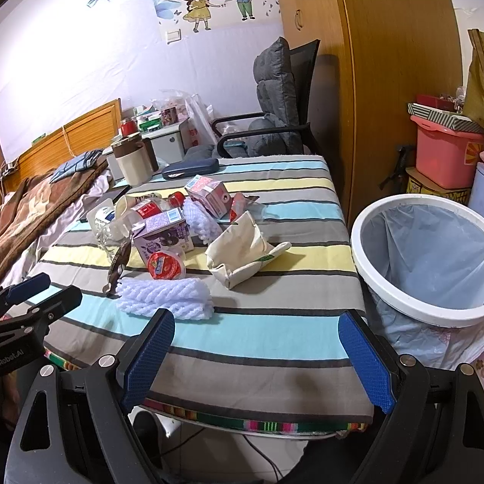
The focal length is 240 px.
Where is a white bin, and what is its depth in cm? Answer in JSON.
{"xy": [433, 261], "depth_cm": 31.7}
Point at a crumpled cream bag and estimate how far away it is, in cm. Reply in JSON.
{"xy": [247, 250], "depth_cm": 25.3}
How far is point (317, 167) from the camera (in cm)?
47.7
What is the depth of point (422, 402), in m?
0.05
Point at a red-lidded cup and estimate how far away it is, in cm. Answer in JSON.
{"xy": [165, 265], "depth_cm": 25.0}
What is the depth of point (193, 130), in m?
1.11
